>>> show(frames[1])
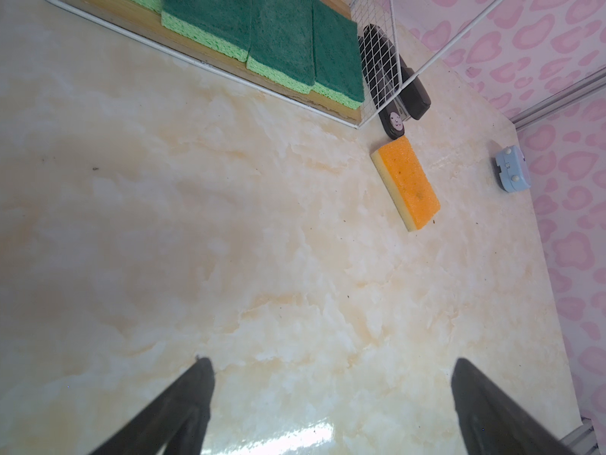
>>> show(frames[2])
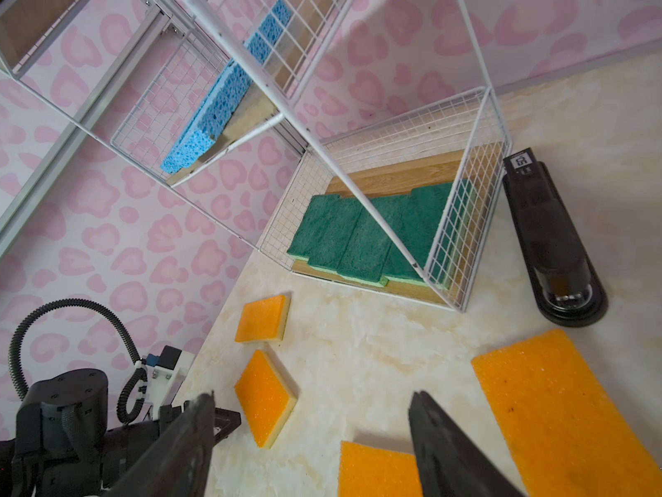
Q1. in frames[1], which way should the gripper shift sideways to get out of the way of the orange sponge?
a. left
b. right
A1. a

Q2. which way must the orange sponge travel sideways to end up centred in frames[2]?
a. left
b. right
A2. a

